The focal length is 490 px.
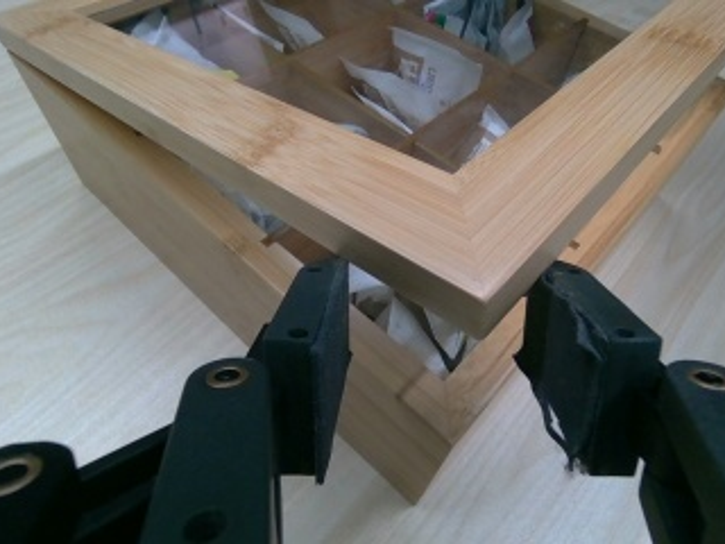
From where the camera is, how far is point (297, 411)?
76 millimetres

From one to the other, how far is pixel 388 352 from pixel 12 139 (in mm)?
269

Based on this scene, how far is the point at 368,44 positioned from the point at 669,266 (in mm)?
192

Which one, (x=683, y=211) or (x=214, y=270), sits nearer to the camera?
(x=214, y=270)

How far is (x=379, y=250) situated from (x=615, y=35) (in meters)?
0.225

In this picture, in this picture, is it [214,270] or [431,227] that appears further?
[214,270]

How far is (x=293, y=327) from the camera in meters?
0.077

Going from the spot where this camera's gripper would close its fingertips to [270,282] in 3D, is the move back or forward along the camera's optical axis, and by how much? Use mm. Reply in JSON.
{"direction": "forward", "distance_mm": 33}

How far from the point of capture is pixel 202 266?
18.8 centimetres

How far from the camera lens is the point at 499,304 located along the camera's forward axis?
8.6 centimetres

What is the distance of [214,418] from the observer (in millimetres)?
63

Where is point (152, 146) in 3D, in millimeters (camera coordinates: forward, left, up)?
(177, 73, 44)

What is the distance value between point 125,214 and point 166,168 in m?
0.078

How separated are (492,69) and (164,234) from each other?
0.158m

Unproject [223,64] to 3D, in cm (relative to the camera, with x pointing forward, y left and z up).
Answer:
(23.5, 6.5, 9.7)

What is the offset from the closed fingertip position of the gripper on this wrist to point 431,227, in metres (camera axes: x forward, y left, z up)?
(-0.020, 0.005, 0.016)

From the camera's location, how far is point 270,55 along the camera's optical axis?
218 mm

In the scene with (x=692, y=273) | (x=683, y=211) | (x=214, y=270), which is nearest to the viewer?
(x=214, y=270)

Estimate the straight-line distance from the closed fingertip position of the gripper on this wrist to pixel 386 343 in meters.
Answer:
0.028

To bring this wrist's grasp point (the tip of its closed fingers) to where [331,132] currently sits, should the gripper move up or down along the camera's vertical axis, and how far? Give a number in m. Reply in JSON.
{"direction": "up", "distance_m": 0.043}

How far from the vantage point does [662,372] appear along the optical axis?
68 millimetres

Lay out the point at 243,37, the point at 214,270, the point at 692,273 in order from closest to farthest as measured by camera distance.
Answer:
the point at 214,270
the point at 243,37
the point at 692,273

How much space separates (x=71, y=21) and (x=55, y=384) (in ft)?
0.468

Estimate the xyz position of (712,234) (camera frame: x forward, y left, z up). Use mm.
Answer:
(262, -198, 21)

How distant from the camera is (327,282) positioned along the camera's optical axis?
9.2 centimetres

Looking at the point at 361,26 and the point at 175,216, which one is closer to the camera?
the point at 175,216

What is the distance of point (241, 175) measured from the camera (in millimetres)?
123
